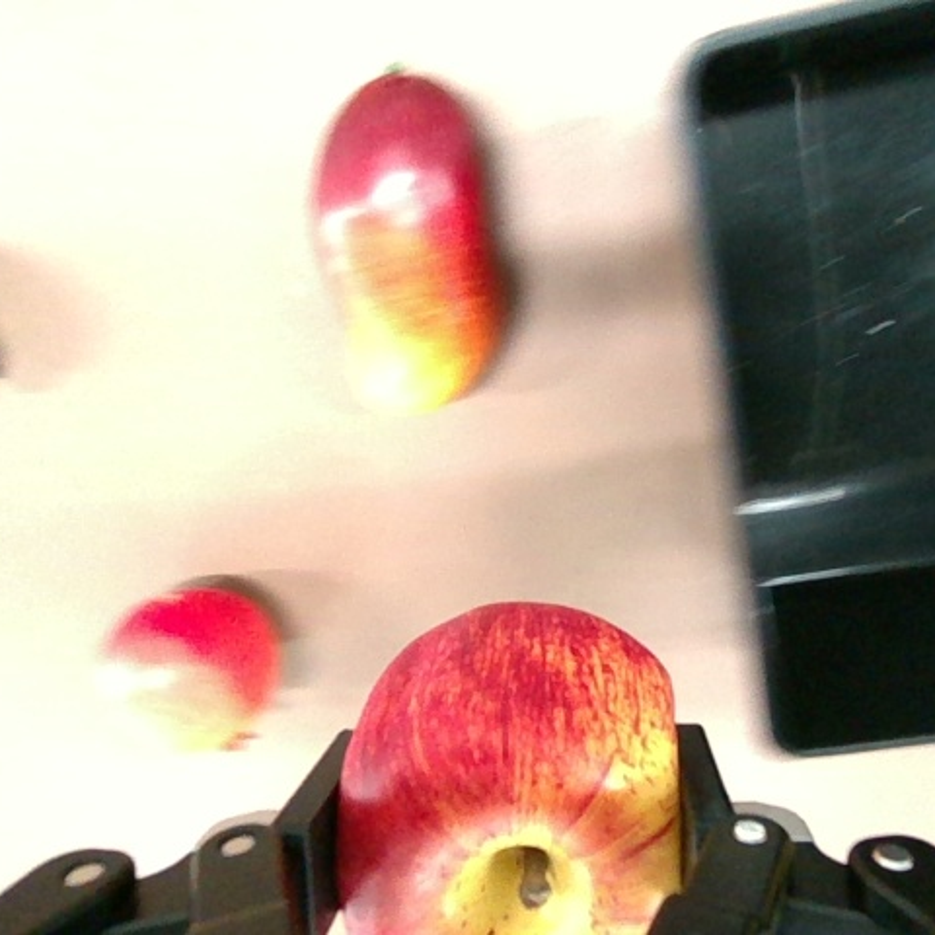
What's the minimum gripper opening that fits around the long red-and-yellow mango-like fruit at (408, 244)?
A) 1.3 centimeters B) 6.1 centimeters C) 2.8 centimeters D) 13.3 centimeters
B)
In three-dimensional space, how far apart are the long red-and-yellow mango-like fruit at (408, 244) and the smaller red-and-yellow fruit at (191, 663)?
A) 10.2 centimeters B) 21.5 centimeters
B)
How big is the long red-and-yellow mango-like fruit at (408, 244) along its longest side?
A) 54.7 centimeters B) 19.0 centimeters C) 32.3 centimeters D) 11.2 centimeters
D)
